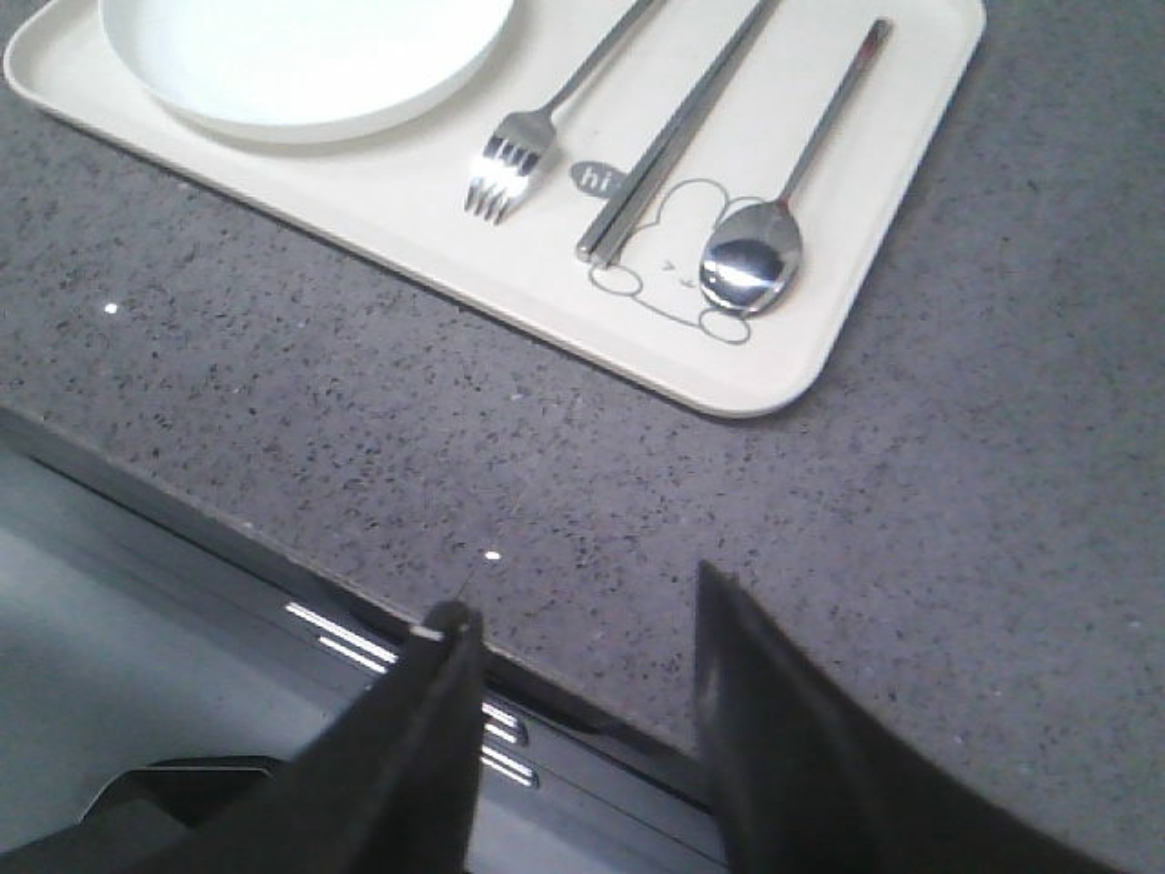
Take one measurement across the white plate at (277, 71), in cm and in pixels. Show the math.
Actual size: about 14.6 cm
Opposite edges: (131, 71), (474, 71)
Size in pixels = 474 - 131 = 343 px
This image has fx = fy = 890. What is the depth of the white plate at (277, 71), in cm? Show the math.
Depth = focal length * actual size / size in pixels = 890 * 14.6 / 343 = 37.9 cm
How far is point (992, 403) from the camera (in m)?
0.33
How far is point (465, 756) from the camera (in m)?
0.10
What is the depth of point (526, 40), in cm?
41.4
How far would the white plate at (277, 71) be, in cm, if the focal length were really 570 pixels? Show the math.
Depth = focal length * actual size / size in pixels = 570 * 14.6 / 343 = 24.3 cm
